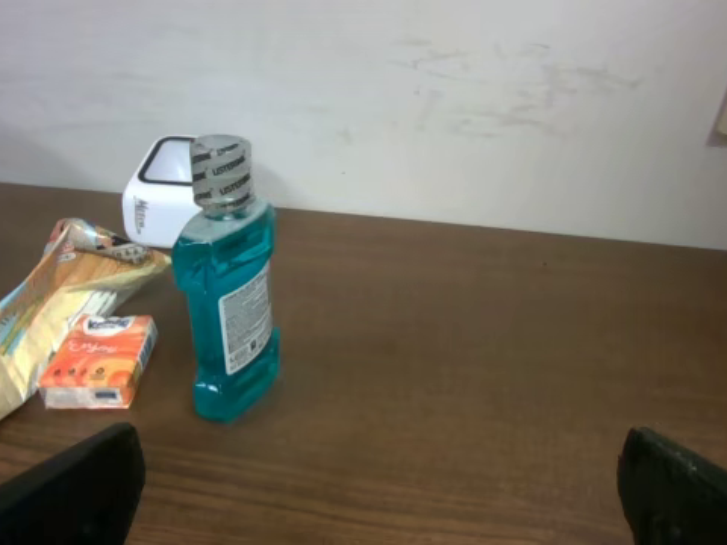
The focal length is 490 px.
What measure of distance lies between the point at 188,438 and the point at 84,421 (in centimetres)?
7.0

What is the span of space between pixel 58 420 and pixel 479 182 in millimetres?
482

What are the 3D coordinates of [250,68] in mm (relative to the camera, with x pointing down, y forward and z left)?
(-234, 565, 129)

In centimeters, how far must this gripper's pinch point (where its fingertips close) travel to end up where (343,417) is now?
24.5

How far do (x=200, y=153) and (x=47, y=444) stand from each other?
203mm

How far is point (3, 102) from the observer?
621 millimetres

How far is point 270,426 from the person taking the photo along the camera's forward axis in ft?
1.055

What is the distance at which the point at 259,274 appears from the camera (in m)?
0.295

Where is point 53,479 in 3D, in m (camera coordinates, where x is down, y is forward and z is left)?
(0.030, 0.072, 0.045)

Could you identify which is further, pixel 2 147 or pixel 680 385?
pixel 2 147

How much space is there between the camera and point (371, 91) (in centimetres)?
56.0

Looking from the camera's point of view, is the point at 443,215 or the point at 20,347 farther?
the point at 443,215

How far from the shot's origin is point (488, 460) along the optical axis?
30.4 cm

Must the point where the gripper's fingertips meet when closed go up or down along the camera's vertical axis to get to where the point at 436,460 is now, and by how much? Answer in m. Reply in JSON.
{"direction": "down", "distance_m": 0.082}

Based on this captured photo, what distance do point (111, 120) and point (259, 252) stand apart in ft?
1.471

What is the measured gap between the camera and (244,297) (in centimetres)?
29.0

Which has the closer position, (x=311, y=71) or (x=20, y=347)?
(x=20, y=347)

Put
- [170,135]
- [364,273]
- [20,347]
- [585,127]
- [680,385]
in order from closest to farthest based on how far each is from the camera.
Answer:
[20,347]
[680,385]
[364,273]
[585,127]
[170,135]

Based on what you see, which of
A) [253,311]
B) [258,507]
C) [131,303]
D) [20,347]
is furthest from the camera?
[131,303]

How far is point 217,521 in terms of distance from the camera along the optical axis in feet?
0.862

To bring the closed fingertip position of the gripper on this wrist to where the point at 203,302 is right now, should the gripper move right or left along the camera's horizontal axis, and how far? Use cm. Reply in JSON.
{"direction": "left", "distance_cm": 9.1}

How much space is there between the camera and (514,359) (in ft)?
1.289

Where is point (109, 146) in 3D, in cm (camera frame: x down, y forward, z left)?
(-16.1, 63.2, 32.2)

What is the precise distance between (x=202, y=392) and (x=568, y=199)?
0.481 m

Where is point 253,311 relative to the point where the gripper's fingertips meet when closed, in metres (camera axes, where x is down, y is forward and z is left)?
(-0.011, 0.207, 0.069)

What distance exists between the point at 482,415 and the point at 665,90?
428 millimetres

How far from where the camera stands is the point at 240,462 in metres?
0.296
